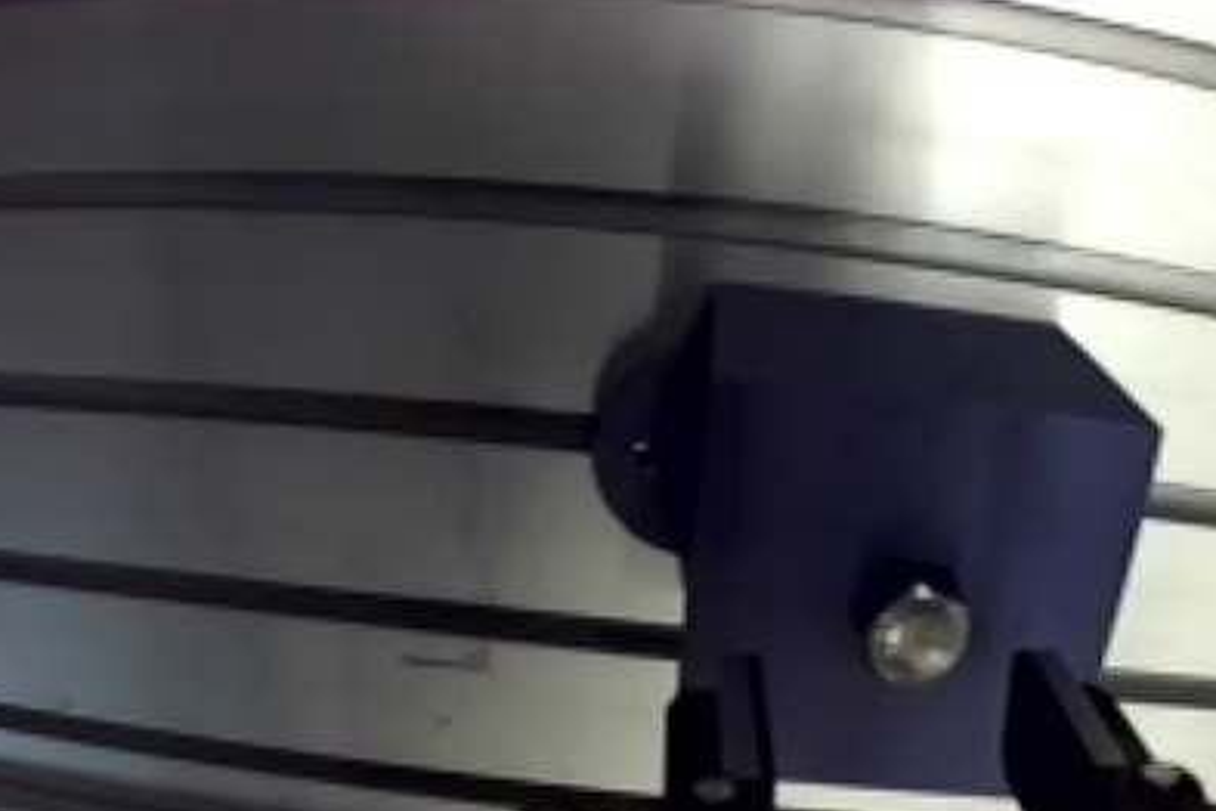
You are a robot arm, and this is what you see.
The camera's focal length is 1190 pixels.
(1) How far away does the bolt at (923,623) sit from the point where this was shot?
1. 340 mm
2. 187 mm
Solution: 2
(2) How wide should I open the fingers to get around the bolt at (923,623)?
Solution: 18 mm.
